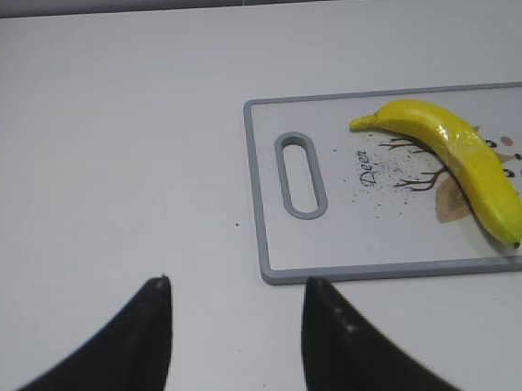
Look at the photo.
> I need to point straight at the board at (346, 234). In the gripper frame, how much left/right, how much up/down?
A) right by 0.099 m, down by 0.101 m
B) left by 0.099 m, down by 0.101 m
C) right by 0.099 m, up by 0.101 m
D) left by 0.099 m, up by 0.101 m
A
